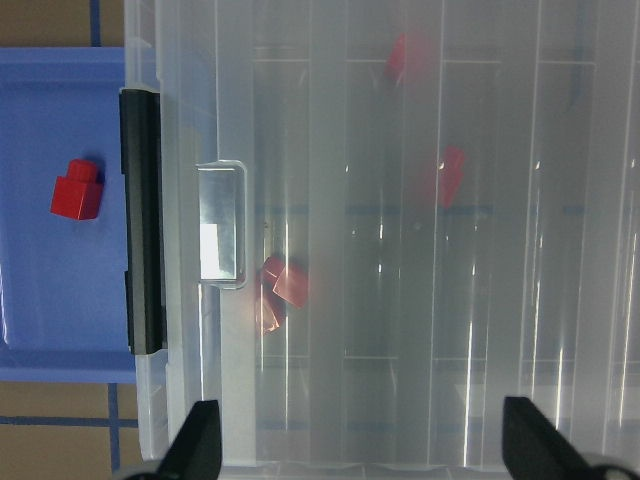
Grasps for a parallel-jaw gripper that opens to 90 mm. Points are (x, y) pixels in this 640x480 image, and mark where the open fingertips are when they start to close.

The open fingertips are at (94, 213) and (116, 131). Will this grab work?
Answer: No

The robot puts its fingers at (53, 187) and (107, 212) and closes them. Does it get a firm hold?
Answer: Yes

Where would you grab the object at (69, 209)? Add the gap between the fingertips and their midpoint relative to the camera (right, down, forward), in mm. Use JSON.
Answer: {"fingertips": [[48, 179], [116, 204]], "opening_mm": 73, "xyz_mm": [-242, -50, 467]}

